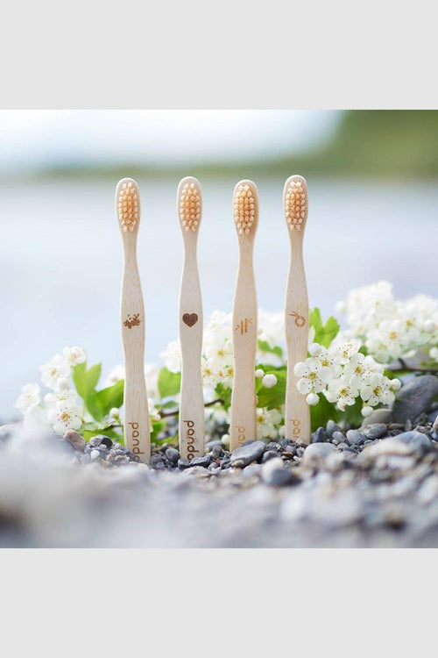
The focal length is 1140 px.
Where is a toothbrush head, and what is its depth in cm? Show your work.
Pixel: (295, 203)
Opposite edges: (295, 175), (296, 230)
Size in pixels = √((296 - 295)² + (230 - 175)²) = 55 px
Real size ≈ 2.5 cm
Distance = focal length × real size / size in pixels = 1140 × 2.5 / 55 = 51.8 cm
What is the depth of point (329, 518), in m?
0.441
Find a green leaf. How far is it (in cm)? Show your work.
Pixel: (323, 329)
Opposite edges: (314, 309), (330, 342)
Size in pixels = √((330 - 314)² + (342 - 309)²) = 37 px
Real size ≈ 1.9 cm
Distance = focal length × real size / size in pixels = 1140 × 1.9 / 37 = 58.5 cm
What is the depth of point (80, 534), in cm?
45.0
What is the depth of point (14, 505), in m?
0.447
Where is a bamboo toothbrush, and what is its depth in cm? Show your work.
Pixel: (131, 323)
Opposite edges: (126, 178), (139, 460)
Size in pixels = √((139 - 126)² + (460 - 178)²) = 282 px
Real size ≈ 13.1 cm
Distance = focal length × real size / size in pixels = 1140 × 13.1 / 282 = 53.0 cm
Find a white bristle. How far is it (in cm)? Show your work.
Pixel: (128, 206)
Opposite edges: (128, 230), (129, 181)
Size in pixels = √((129 - 128)² + (230 - 181)²) = 49 px
Real size ≈ 2.3 cm
Distance = focal length × real size / size in pixels = 1140 × 2.3 / 49 = 53.5 cm
